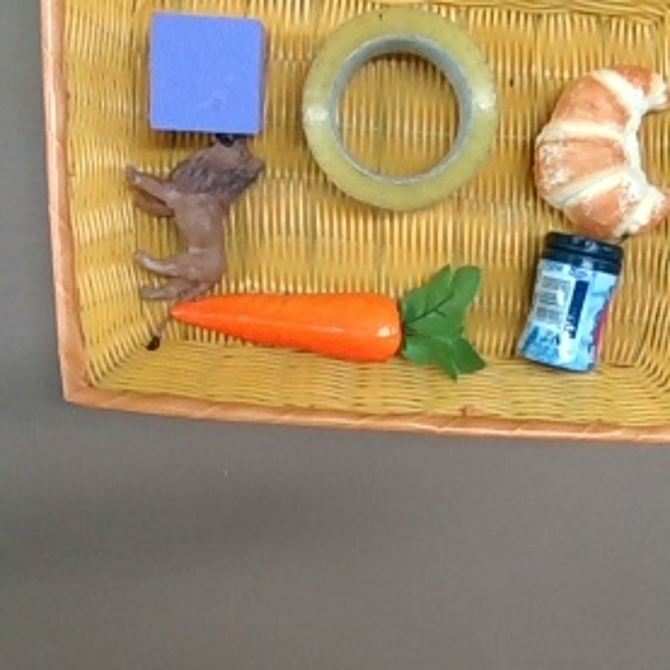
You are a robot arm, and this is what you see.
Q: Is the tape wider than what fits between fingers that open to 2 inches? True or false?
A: True.
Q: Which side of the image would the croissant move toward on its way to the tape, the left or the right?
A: Left.
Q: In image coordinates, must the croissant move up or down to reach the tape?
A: Up.
